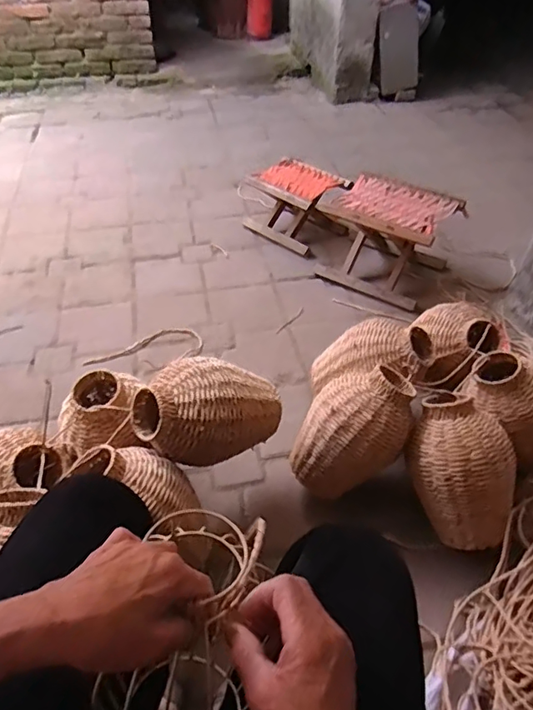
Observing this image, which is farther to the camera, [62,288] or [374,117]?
[374,117]

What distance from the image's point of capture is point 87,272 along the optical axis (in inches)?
62.82

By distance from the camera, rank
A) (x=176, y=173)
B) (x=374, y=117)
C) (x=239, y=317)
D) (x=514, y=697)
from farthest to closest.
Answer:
(x=374, y=117)
(x=176, y=173)
(x=239, y=317)
(x=514, y=697)

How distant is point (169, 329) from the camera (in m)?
1.397

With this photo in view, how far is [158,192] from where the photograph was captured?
6.403 ft

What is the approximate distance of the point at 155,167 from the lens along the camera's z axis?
2.089 meters

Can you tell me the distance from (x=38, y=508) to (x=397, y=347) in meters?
0.714

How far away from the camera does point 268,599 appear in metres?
0.354

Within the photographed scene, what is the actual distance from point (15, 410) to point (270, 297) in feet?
2.407

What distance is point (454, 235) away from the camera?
1.854m

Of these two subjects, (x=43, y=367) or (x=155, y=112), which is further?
(x=155, y=112)

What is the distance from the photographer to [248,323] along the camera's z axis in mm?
1425

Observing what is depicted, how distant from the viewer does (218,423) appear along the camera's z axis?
2.619ft

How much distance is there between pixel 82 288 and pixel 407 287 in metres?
0.968

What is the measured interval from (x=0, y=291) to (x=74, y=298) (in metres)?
0.215

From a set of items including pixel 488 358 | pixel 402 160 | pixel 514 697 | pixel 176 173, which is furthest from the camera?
pixel 402 160

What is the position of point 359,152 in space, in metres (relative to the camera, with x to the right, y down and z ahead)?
(0.430, -0.929, 2.388)

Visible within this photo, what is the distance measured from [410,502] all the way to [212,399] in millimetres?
453

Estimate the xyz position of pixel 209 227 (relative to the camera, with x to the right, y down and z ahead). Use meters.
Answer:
(-0.197, -0.446, 1.809)

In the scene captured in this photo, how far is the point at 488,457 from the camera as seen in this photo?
847mm

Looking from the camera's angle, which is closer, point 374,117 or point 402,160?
point 402,160

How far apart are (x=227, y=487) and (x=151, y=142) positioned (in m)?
1.798

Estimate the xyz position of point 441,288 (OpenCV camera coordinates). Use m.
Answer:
(0.528, -0.200, 1.564)
